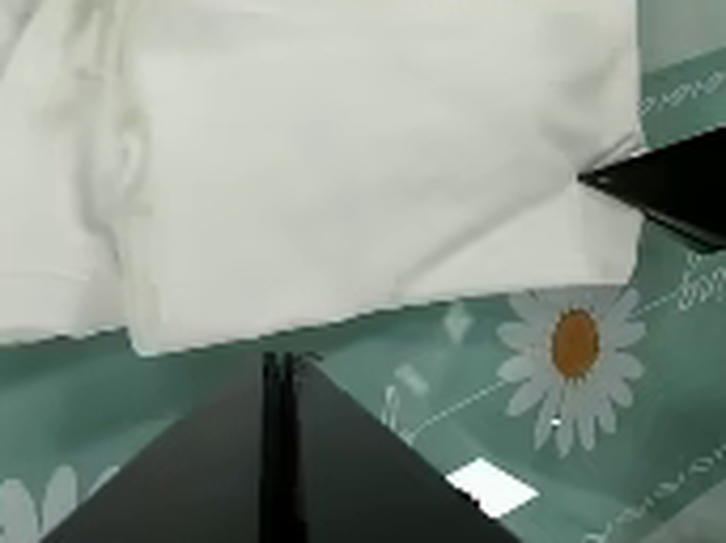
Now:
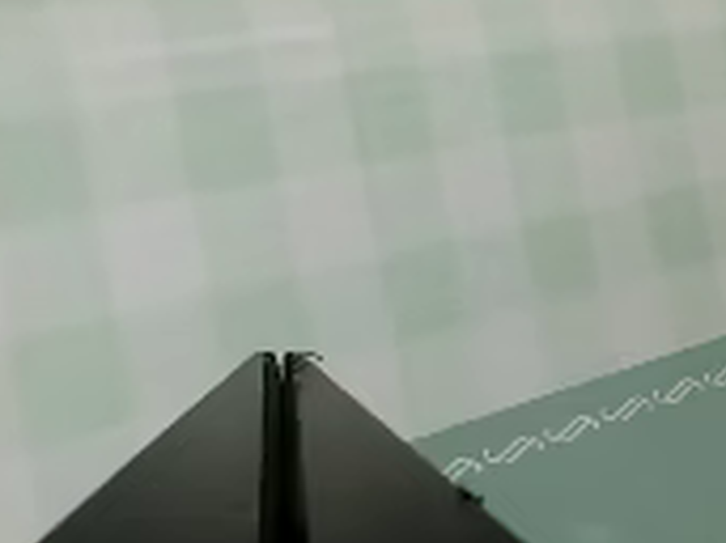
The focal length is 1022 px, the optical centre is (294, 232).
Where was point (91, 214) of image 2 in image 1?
out of view
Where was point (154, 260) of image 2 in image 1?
out of view
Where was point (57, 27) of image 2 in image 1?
out of view
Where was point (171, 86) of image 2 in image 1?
out of view
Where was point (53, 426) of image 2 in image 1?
out of view
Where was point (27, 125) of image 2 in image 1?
out of view
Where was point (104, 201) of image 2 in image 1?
out of view
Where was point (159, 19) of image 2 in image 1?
out of view
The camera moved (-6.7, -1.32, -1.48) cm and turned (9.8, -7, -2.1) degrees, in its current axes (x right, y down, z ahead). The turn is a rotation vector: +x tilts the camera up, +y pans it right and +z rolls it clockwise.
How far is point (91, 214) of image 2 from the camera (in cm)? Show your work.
Same point in image 1: out of view, so can't triangulate
Depth by eye ≈ 38.0 cm
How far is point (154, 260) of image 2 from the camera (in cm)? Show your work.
Same point in image 1: out of view, so can't triangulate
Depth by eye ≈ 38.9 cm
